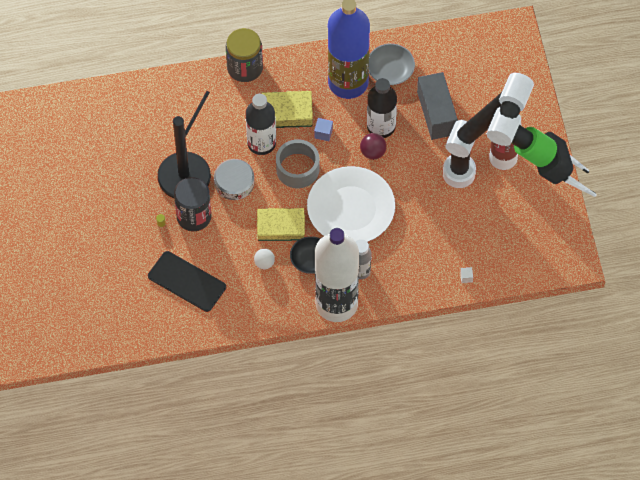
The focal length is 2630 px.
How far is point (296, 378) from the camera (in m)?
6.240
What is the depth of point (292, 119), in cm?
559.7
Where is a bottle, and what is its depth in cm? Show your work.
Position in the image: (260, 126)
Edges: (246, 125), (275, 123)
Size in the image = √((275 − 246)² + (125 − 123)²) = 29 px
Physical size ≈ 6.1 cm
Distance from the camera = focal length × physical size / size in the image = 2630 × 6.1 / 29 = 553.2 cm
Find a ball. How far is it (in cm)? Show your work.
Position in the image: (373, 146)
Edges: (360, 146), (386, 146)
Size in the image = 386 − 360 = 26 px
Physical size ≈ 5.5 cm
Distance from the camera = focal length × physical size / size in the image = 2630 × 5.5 / 26 = 556.3 cm
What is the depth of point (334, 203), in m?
5.539
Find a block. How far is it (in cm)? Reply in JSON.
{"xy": [323, 129], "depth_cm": 558.8}
